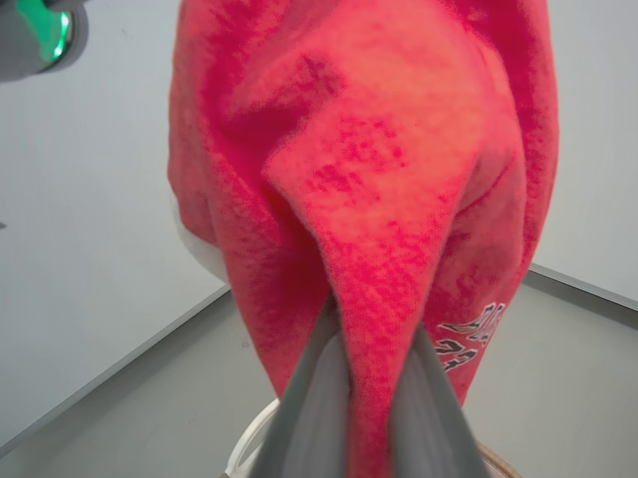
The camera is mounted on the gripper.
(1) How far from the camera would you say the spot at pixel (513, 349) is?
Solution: 56.3 centimeters
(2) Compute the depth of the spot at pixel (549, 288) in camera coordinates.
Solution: 61.2 centimeters
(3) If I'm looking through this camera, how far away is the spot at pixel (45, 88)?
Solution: 38.1 centimeters
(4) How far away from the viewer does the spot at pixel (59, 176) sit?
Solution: 42.1 centimeters
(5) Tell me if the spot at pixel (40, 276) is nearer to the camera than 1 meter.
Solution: yes
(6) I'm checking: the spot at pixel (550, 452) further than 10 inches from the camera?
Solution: yes
